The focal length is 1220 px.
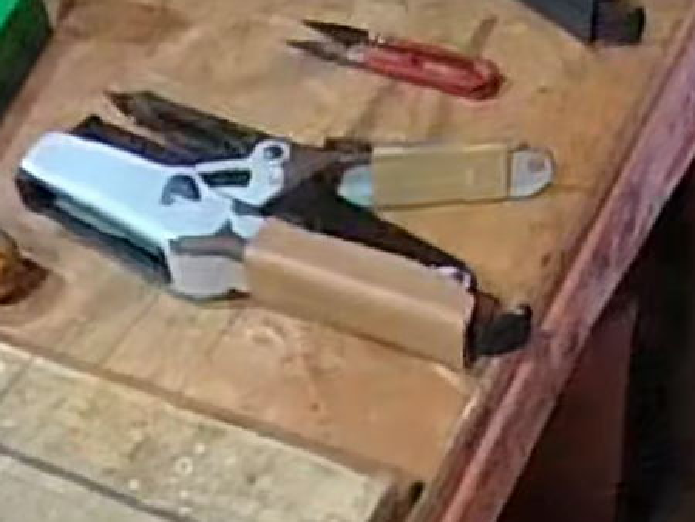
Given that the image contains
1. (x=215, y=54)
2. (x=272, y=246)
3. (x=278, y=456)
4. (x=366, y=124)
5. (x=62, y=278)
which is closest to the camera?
(x=278, y=456)

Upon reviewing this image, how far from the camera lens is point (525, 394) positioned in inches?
16.36

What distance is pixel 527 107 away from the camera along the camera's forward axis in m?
0.48

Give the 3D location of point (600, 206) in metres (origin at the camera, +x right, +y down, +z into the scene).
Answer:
(0.095, -0.021, 0.456)

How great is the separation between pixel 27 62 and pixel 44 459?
0.25 metres

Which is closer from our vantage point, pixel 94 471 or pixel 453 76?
pixel 94 471

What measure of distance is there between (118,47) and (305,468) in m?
0.28

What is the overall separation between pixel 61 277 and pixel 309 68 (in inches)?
5.70

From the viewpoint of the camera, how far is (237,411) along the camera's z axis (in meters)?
0.39

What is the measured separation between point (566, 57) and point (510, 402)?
0.546ft

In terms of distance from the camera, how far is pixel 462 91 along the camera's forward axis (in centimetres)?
49.2

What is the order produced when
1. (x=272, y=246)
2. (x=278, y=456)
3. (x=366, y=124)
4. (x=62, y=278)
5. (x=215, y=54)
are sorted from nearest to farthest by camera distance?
(x=278, y=456)
(x=272, y=246)
(x=62, y=278)
(x=366, y=124)
(x=215, y=54)

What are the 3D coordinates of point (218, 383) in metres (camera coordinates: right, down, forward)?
(-0.042, 0.040, 0.399)

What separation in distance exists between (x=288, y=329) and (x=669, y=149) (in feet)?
0.70

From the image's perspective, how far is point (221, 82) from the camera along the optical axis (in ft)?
1.73

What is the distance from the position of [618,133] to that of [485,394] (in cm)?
13.6

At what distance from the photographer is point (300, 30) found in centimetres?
54.2

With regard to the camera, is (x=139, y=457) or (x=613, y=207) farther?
(x=613, y=207)

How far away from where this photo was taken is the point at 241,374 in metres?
0.40

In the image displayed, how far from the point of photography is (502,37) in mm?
516

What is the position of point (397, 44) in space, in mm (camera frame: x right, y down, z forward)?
(22, -93, 520)

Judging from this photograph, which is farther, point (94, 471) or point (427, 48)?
point (427, 48)

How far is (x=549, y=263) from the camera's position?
42.3cm
